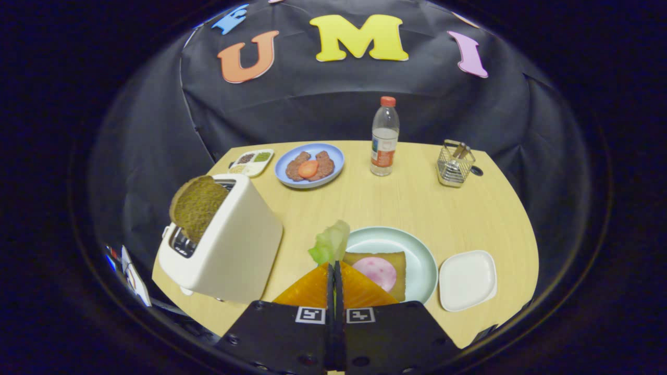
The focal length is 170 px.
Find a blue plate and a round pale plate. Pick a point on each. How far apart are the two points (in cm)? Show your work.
Blue plate: at (313, 147), depth: about 55.0 cm
Round pale plate: at (373, 240), depth: about 29.8 cm
Difference across the image: about 31.4 cm
Depth difference = 55.0 - 29.8 = 25.2 cm
Total distance = sqrt(difference across the image^2 + depth difference^2) = sqrt(31.4^2 + 25.2^2) = 40.3 cm
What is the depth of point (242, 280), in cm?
18.3
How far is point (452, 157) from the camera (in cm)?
32.6
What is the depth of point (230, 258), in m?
0.171
